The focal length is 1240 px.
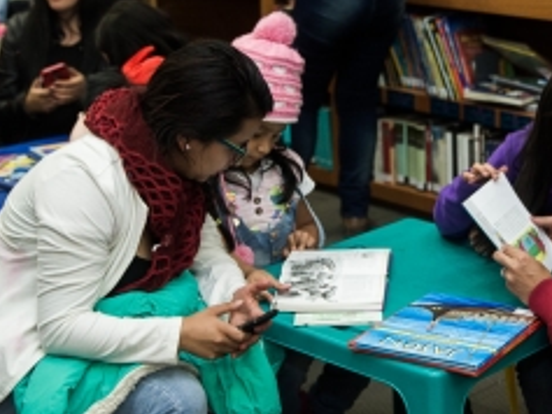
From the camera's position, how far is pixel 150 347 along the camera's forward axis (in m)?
2.10

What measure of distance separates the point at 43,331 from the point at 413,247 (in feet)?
2.52

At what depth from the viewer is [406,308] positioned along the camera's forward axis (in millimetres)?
2160

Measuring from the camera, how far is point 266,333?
2.20 m

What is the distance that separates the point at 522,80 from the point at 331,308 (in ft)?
8.07

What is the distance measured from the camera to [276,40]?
2849 mm

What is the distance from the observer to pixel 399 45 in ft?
15.4

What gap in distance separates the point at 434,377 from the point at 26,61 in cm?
239

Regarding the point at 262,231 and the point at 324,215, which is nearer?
the point at 262,231

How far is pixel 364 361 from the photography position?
203cm

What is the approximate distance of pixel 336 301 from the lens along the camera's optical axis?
2197 mm

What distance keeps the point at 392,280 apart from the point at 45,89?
1778mm

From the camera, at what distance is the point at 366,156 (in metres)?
4.57

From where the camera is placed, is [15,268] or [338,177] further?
[338,177]

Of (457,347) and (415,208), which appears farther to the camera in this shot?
(415,208)

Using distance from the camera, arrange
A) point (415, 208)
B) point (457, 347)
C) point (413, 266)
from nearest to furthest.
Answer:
point (457, 347)
point (413, 266)
point (415, 208)

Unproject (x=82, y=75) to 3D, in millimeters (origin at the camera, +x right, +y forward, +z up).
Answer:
(-580, 3867, 399)

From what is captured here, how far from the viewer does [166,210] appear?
2188 millimetres

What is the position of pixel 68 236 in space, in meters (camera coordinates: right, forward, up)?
(-0.33, 2.09, -0.05)

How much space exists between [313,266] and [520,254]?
413 mm

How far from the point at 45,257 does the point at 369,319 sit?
55 cm

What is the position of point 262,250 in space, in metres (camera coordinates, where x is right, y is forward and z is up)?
(-0.03, 2.68, -0.09)

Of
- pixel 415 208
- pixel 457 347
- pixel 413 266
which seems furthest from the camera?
pixel 415 208
